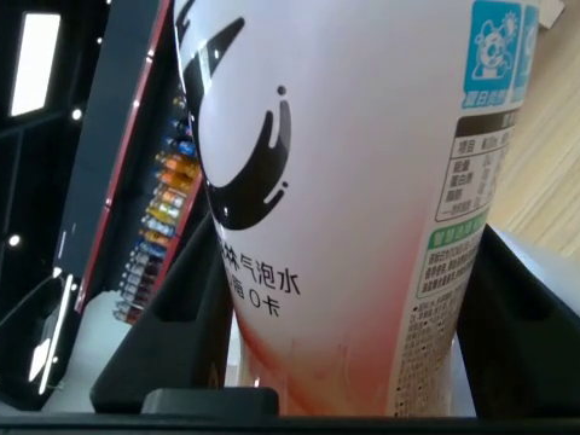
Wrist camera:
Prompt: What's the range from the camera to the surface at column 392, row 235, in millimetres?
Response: Looks like 66 millimetres.

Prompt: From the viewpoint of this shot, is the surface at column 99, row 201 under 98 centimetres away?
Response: No.

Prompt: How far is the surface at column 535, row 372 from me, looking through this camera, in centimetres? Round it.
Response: 6 centimetres.

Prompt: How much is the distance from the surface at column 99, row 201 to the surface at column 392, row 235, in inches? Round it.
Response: Best guess: 90 inches.

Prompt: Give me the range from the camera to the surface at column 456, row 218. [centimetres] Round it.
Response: Around 7 centimetres.

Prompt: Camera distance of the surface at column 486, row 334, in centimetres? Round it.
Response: The surface at column 486, row 334 sits about 8 centimetres away.

